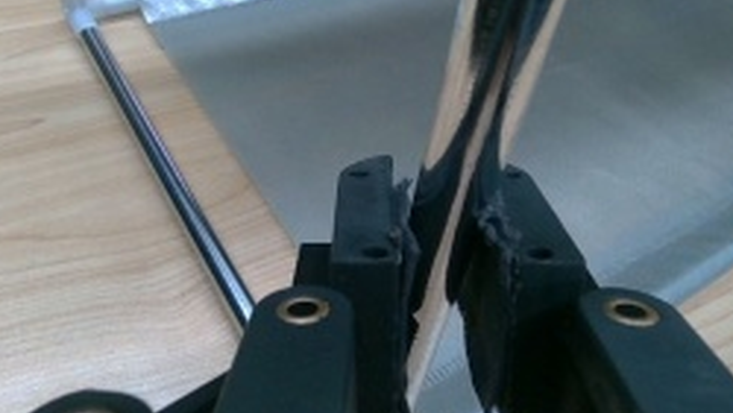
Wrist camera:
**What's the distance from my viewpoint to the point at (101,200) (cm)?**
23.9 cm, roughly.

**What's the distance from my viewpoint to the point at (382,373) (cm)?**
8.2 cm, roughly.

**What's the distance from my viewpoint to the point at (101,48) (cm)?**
29.0 cm, roughly.

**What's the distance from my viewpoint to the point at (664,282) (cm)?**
24.7 cm, roughly.

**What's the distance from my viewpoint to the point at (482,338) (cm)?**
8.8 cm, roughly.

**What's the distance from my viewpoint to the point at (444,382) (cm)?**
20.9 cm, roughly.

